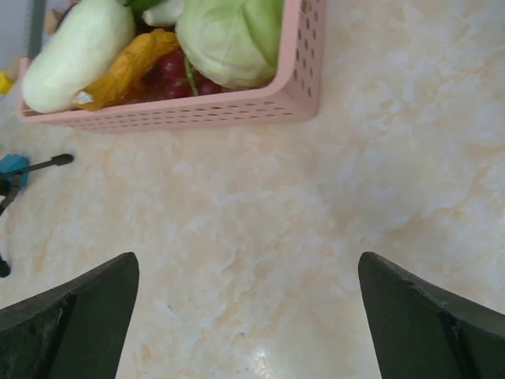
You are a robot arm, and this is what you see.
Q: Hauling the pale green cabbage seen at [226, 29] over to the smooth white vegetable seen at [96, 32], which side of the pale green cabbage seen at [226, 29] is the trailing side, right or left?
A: Right.
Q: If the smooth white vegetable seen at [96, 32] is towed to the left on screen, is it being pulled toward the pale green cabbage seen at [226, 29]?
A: No.
